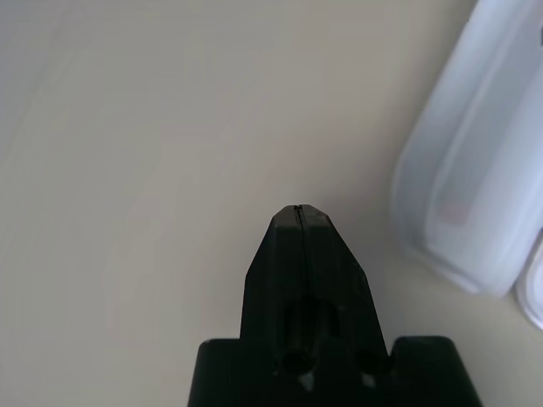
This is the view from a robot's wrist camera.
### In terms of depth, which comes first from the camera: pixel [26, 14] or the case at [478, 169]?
case at [478, 169]

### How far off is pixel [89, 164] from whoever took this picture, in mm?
240

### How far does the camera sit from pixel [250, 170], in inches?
7.3

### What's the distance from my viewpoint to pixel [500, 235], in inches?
5.0

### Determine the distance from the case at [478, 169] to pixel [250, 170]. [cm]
10.6

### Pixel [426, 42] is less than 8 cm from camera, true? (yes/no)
no

